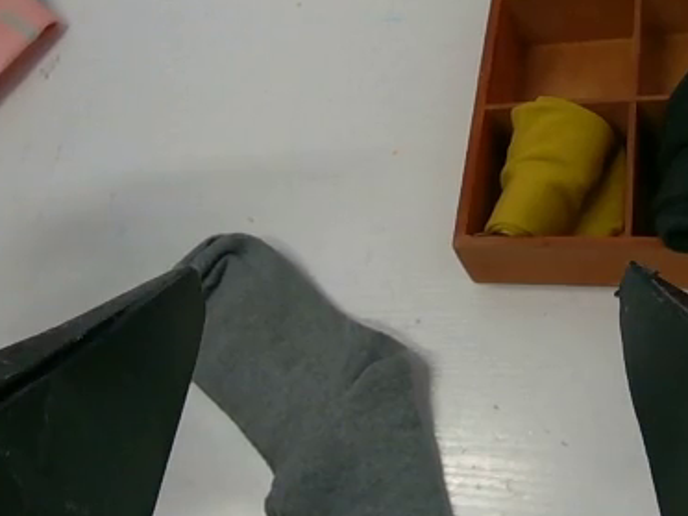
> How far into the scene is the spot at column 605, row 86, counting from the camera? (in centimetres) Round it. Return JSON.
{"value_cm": 43}
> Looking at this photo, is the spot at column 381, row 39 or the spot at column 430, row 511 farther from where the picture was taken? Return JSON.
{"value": "spot at column 381, row 39"}
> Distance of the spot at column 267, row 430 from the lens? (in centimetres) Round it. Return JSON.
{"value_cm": 42}
